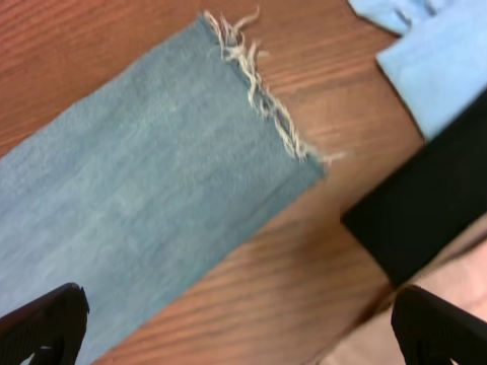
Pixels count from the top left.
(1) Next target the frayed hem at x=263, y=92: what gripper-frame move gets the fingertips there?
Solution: Right by 1.6 cm, then up by 3.1 cm, then forward by 16.8 cm
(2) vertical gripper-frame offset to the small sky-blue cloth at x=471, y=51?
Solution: Up by 6.1 cm
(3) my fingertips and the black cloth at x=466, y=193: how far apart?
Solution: Around 17.2 cm
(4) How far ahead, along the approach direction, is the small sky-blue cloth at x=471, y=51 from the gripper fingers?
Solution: Around 13.3 cm
